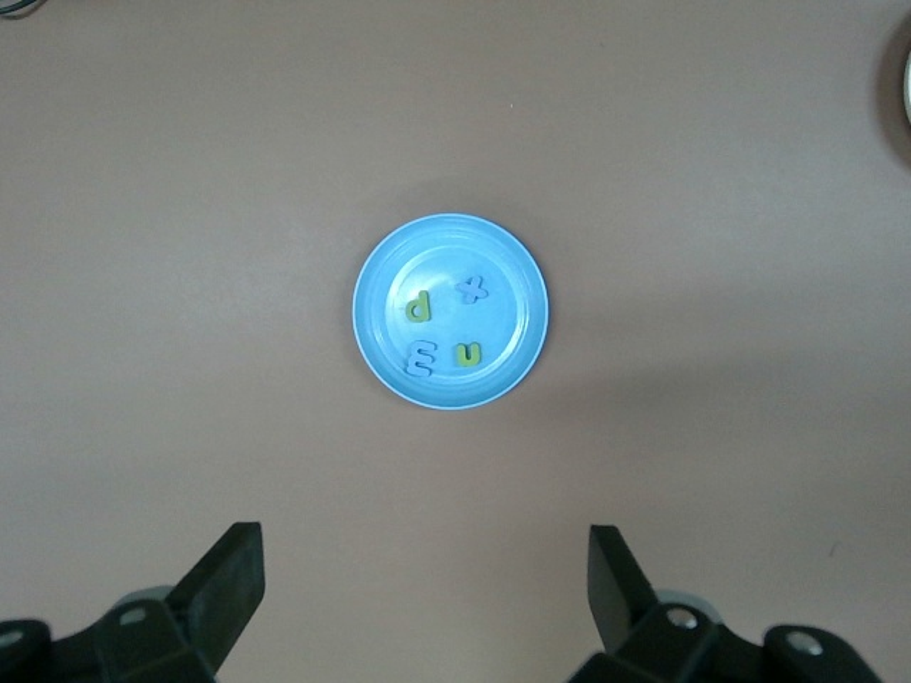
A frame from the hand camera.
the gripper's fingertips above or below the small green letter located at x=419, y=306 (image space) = below
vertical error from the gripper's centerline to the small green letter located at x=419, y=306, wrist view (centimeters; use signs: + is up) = 6.8
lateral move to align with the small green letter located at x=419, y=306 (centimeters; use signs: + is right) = -3.3
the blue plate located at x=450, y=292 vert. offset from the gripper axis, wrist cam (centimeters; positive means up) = 8.3
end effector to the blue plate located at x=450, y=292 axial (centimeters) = 42.7
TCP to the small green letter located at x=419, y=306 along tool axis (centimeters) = 42.3
